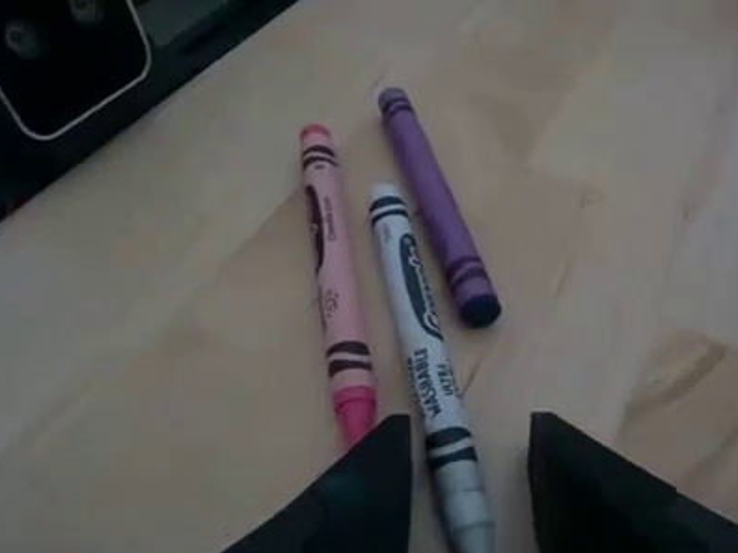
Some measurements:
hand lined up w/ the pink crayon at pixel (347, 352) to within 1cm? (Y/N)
N
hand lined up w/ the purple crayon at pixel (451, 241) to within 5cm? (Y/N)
Y
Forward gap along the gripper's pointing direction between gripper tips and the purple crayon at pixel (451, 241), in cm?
2.7
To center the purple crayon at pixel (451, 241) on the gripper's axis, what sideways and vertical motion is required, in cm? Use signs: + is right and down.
-0.3, -3.1
